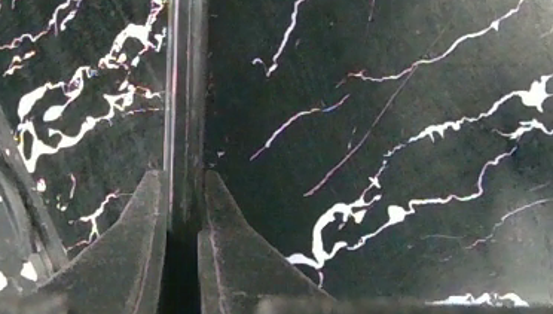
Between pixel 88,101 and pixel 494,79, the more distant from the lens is pixel 88,101.
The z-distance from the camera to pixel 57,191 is 348 millimeters.
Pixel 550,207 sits 248 millimeters from the camera.
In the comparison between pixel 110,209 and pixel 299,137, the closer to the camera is pixel 299,137.
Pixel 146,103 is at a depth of 316 millimeters.
